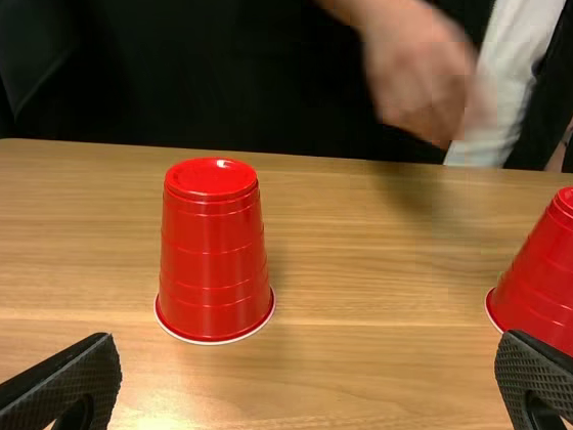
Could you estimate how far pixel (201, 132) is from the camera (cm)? The depth is 63.9 centimeters.
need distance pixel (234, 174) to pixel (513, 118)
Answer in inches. It's about 21.6 inches.
